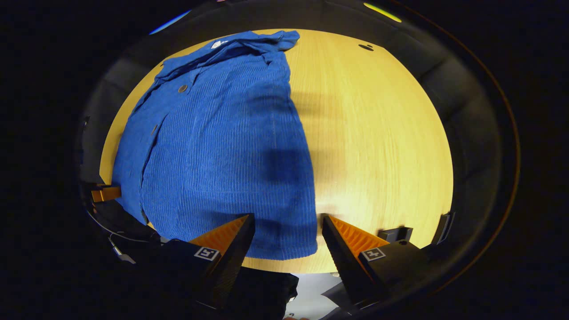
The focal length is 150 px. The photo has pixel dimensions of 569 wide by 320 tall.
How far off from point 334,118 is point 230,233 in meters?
0.19

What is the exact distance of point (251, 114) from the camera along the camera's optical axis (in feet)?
0.55

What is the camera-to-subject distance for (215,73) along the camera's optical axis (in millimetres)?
196

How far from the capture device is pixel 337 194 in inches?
5.98

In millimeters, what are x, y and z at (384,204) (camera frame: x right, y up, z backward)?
(129, -60, -145)

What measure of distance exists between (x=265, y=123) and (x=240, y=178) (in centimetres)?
7.9

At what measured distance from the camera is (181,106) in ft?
0.57

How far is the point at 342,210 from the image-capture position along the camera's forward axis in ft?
0.48

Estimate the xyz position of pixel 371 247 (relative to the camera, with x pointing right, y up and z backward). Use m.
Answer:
(0.066, -0.073, -0.076)

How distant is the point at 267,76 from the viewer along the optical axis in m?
0.19

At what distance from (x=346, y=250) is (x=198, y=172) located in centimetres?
17.7

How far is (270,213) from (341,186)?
87 millimetres

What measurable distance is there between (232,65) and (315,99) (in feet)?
0.61

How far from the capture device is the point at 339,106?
0.596 feet

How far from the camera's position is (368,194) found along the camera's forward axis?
0.493 feet

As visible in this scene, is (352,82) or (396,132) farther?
(352,82)

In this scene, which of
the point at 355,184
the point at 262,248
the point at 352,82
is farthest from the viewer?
the point at 352,82

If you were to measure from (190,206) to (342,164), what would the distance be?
19.6 centimetres

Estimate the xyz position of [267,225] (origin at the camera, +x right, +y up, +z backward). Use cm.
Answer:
(-1.9, -7.4, -13.8)

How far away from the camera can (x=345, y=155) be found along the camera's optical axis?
163 mm

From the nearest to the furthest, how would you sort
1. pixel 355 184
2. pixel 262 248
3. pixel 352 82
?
pixel 262 248 → pixel 355 184 → pixel 352 82

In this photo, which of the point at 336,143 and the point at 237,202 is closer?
the point at 237,202

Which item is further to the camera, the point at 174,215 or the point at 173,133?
the point at 173,133
